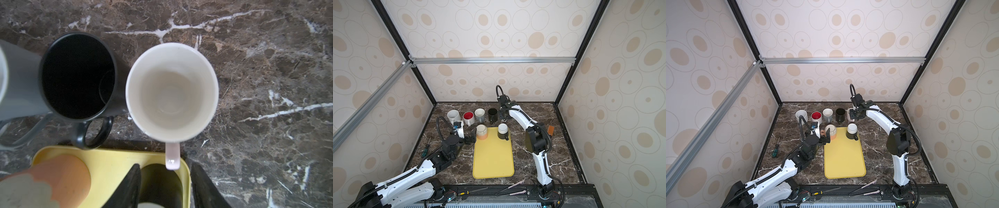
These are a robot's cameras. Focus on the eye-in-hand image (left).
Work out how far left or right the yellow tray at pixel (108,162) is from the claw.
a. right 10.0 cm b. left 10.0 cm
Answer: b
Determine the axial distance between the fingertips and the yellow tray at pixel (108,162).
a. 7.7 cm b. 15.0 cm
Answer: a
